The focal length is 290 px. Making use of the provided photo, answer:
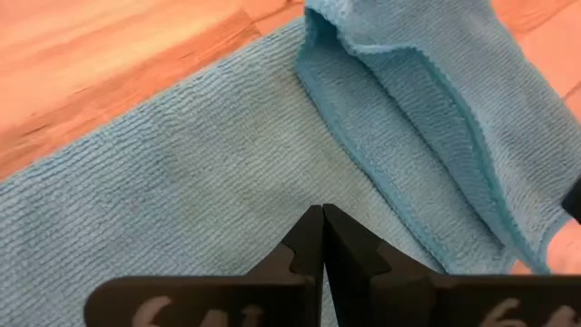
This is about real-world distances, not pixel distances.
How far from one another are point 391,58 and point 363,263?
0.324 feet

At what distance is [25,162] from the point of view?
97 mm

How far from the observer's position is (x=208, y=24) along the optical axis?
12.6 cm

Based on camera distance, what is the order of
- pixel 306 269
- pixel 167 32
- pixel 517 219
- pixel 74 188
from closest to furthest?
1. pixel 306 269
2. pixel 74 188
3. pixel 167 32
4. pixel 517 219

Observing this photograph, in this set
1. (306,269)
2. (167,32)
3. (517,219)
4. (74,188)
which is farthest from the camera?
(517,219)

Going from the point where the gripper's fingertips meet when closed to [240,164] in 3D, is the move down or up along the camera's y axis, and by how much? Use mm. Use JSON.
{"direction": "up", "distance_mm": 20}

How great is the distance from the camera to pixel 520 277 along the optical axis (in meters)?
0.035

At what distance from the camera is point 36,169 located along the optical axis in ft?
0.311

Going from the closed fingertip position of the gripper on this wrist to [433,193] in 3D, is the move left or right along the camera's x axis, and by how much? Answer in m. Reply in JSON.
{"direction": "right", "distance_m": 0.053}

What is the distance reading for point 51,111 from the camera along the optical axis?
0.335ft

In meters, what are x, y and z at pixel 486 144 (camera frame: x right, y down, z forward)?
(0.084, -0.009, 0.127)

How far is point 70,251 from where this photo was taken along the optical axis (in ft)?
0.304

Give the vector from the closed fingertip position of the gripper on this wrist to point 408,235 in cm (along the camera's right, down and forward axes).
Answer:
(4.0, 1.1, 1.8)

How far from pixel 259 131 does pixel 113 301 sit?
8.9 centimetres

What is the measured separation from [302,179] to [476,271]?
89mm

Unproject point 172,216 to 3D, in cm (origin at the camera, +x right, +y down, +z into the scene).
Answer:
(-4.2, 1.8, 10.3)

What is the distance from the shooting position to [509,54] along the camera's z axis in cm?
16.6

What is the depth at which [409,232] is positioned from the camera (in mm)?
128

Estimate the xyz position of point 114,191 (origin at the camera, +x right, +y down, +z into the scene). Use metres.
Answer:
(-0.061, 0.008, 0.099)

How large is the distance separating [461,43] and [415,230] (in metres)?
0.106

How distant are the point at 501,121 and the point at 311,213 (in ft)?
0.411

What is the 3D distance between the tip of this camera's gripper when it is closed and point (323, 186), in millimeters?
16

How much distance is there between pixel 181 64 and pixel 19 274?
8.9 cm

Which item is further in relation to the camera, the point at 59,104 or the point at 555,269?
the point at 555,269

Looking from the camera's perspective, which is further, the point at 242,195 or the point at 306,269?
the point at 242,195

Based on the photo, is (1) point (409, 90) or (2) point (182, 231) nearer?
(2) point (182, 231)

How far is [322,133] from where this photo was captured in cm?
12.6
